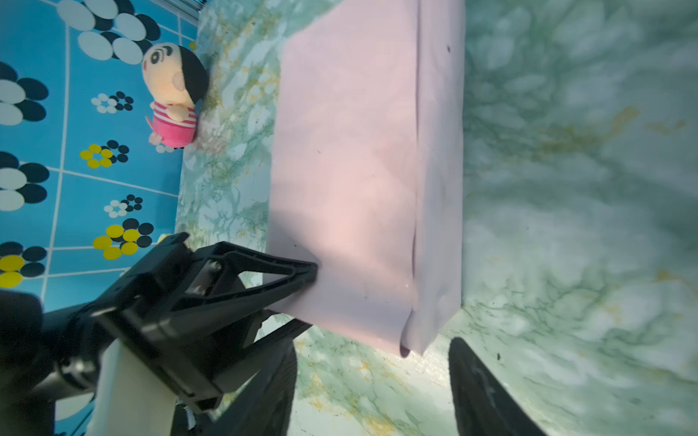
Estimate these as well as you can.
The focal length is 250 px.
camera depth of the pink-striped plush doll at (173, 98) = 47.8 cm
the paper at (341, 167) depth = 15.3 cm
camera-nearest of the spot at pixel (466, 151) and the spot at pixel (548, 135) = the spot at pixel (548, 135)
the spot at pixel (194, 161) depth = 53.3 cm
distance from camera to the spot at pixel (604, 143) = 12.9 cm
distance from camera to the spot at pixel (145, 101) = 59.0 cm
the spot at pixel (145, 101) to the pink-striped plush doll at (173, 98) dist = 18.1 cm
